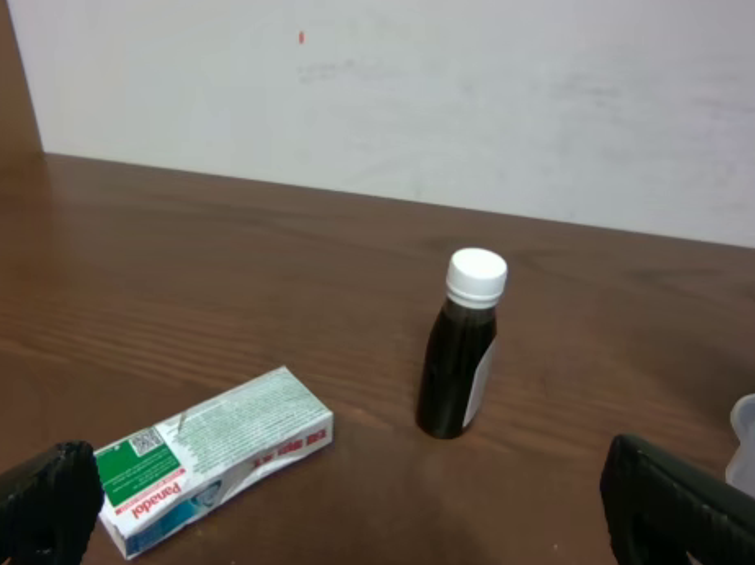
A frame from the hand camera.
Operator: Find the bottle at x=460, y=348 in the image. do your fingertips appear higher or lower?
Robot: Lower
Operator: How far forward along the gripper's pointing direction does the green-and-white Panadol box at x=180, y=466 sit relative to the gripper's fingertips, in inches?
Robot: About 4.6 inches
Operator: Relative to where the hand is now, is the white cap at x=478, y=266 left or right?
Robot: Right
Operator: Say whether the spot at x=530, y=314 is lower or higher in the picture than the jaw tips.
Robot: Higher
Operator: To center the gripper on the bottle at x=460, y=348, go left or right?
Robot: Right
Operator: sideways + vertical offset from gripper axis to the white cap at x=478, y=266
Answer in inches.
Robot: Right 2.8 inches, down 1.7 inches
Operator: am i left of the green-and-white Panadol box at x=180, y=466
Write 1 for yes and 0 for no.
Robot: 0
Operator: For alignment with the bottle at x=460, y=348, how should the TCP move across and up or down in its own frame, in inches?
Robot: Right 2.6 inches, down 3.5 inches
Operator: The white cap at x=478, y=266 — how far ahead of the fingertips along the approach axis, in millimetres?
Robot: About 175 millimetres
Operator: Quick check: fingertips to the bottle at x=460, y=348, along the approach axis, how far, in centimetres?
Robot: About 17.0 centimetres
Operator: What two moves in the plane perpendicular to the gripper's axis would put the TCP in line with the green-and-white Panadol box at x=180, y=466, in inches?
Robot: Left 3.0 inches, down 4.8 inches
